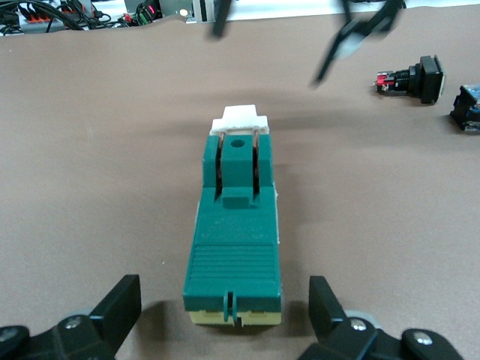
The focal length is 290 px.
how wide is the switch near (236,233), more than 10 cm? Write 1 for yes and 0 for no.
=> 0
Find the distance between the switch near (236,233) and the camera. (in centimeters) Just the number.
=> 14.7
